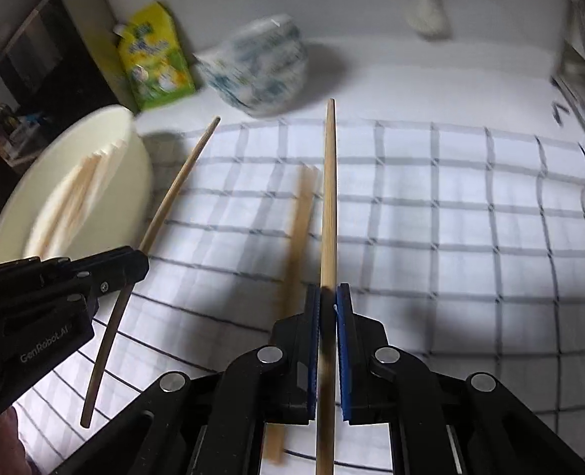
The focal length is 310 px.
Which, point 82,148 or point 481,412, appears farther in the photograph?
point 82,148

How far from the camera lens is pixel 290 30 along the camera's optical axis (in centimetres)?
26.7

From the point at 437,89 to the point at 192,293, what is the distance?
1.102ft

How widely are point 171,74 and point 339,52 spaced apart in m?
0.266

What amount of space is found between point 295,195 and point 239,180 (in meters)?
0.065

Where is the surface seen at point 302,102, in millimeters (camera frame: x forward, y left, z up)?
(345, -9, 162)

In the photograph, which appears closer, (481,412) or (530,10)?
(481,412)

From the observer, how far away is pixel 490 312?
16.5 centimetres

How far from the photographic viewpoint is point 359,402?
0.066 meters

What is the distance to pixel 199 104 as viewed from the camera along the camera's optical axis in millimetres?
420

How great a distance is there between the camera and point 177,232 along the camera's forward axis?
11.00 inches

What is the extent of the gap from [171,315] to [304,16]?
1.246 feet

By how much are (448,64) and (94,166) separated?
501 millimetres

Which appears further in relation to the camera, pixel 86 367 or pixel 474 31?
pixel 474 31

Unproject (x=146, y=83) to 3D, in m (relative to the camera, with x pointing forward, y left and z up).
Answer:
(0.434, 0.256, 0.255)

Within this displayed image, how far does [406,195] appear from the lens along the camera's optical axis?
0.233m

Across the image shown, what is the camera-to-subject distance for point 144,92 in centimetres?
44.7

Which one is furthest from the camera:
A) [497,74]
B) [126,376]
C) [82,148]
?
[82,148]

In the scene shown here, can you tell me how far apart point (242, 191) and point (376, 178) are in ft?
0.404

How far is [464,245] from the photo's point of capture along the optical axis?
19.6 cm

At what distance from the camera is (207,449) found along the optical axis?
0.048 meters

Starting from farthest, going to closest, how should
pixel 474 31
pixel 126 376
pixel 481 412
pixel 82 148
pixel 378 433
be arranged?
pixel 82 148
pixel 474 31
pixel 126 376
pixel 378 433
pixel 481 412

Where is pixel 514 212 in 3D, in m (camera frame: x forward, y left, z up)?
(0.195, -0.173, 0.018)
